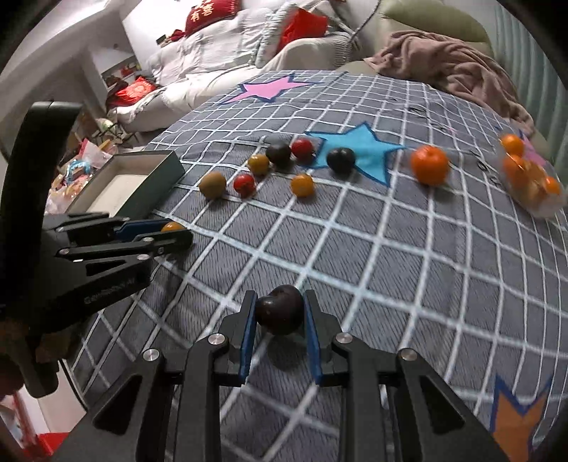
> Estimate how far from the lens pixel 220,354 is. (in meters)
That's 0.070m.
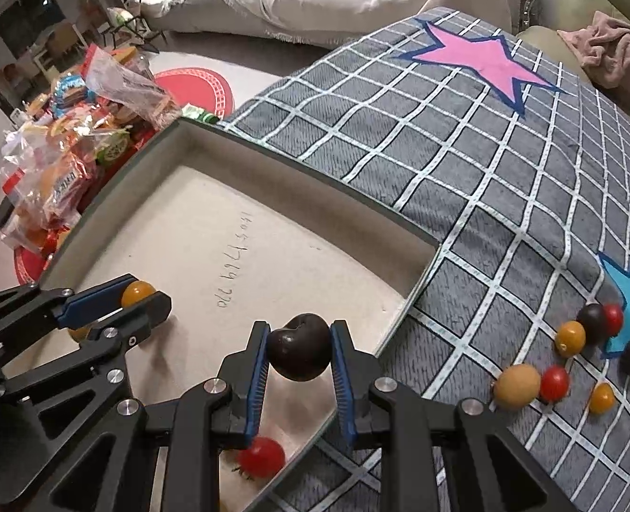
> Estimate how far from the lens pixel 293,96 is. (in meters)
That's 0.233m.
